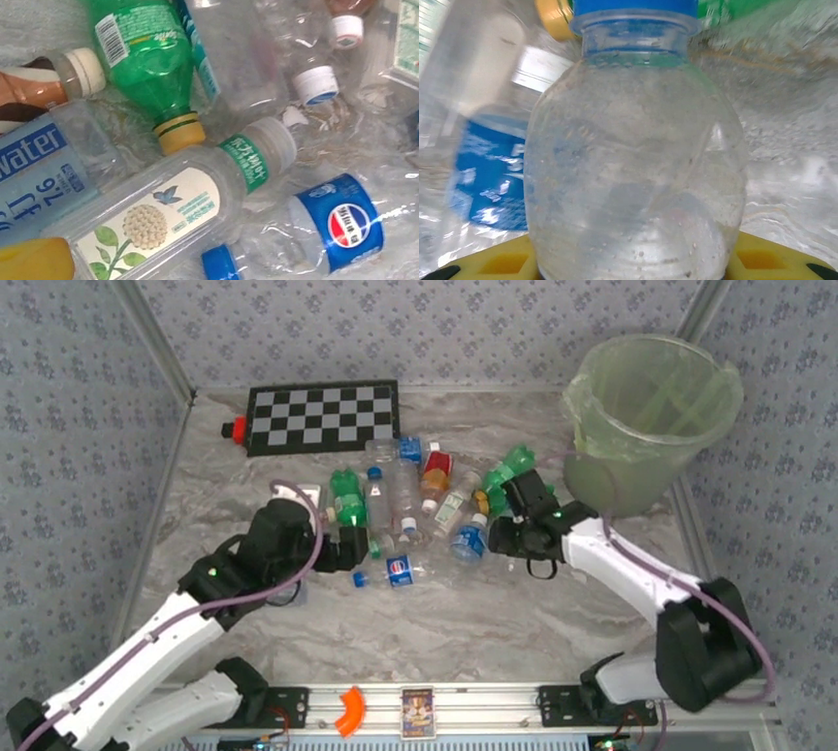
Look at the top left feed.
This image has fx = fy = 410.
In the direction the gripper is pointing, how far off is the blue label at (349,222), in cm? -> about 13 cm
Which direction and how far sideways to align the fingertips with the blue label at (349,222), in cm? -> 5 cm to the right
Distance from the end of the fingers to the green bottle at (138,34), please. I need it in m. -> about 0.20 m
